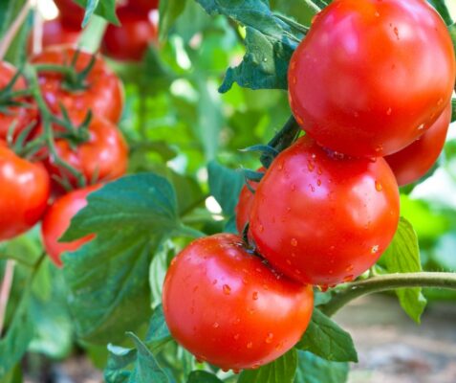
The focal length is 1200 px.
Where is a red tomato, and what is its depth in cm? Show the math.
Position in the image: (233, 304)
Opposite edges: (168, 272), (298, 339)
Apparent size = sqrt((298 - 168)^2 + (339 - 272)^2) = 146 px
Physical size ≈ 6.3 cm
Distance from the camera = focal length * physical size / apparent size = 1200 * 6.3 / 146 = 51.8 cm
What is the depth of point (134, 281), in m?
0.723
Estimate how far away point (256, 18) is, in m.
0.512
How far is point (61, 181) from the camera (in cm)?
76.6
